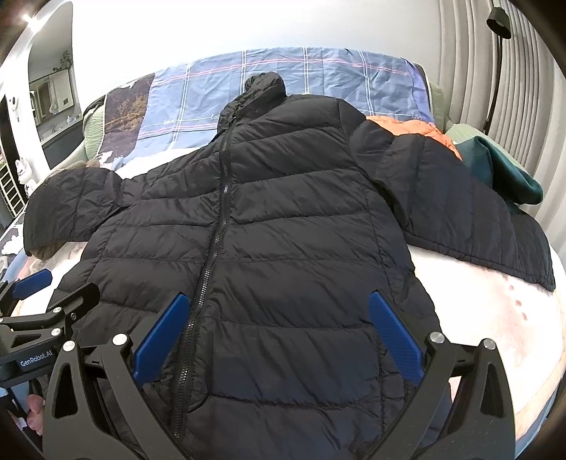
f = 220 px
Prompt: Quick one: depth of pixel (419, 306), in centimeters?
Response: 17.6 cm.

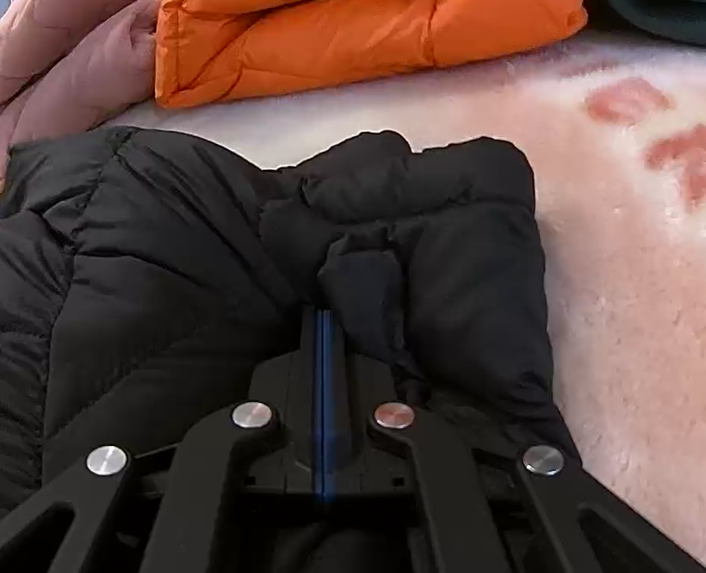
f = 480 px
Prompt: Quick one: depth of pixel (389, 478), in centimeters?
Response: 7.4 cm.

